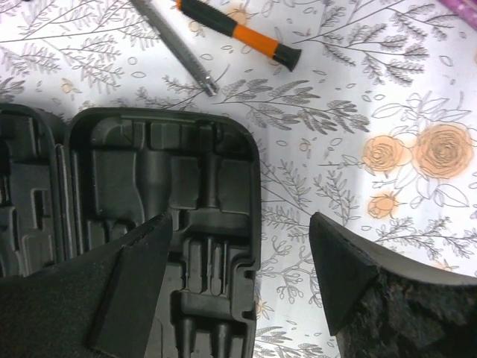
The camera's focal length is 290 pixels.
Depth to the black-and-orange handle, please. Answer in centimeters. 20.0 centimetres
How close are the fingertips to the black tool case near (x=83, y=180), distance-wise? Answer in centimeters. 14.3 centimetres
Would you say the black-and-orange handle is left or right of the gripper? left
